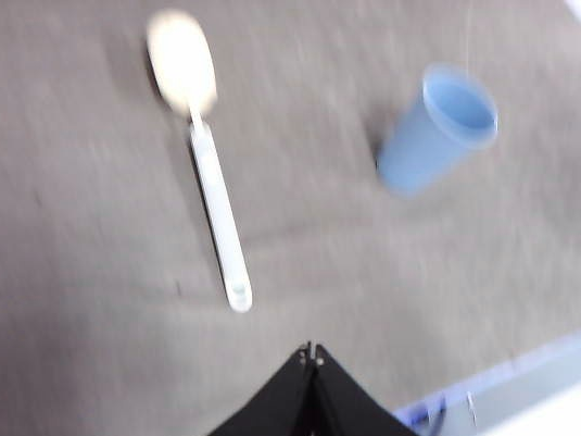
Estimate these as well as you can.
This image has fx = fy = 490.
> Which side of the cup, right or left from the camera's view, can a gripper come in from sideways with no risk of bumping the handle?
right
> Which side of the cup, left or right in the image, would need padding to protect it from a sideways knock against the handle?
left
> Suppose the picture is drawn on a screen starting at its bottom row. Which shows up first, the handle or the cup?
the handle
